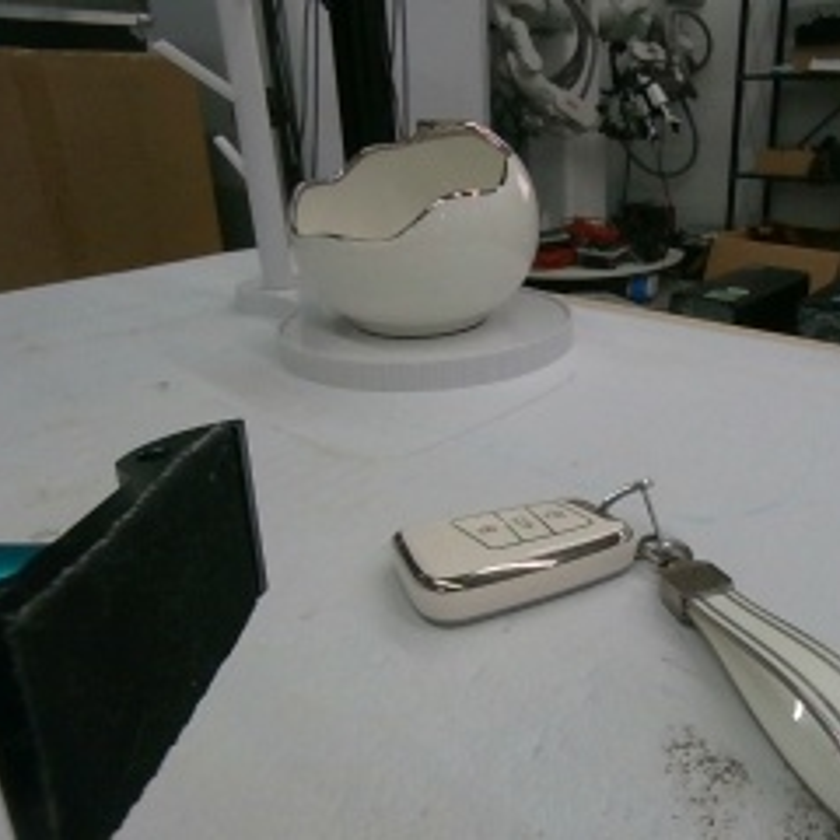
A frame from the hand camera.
Is the statement that the key fob outsizes the bowl at x=414, y=232 in real life untrue?
(1) yes
(2) no

1

If a camera's view just spans the bowl at x=414, y=232, would the key fob at that same distance fit inside it too?
(1) no
(2) yes

2

